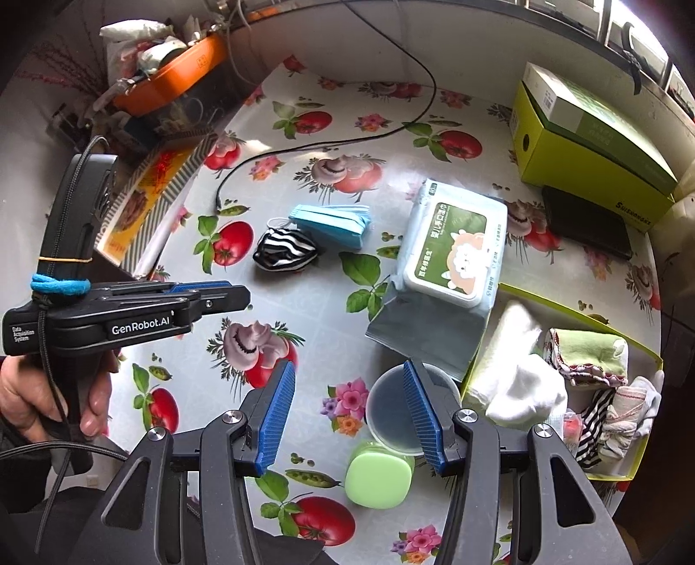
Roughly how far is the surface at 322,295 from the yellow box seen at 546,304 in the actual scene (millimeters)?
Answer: Approximately 230 mm.
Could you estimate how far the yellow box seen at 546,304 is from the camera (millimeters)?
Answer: About 204 mm from the camera.
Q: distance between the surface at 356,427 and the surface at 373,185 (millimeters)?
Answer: 278 mm
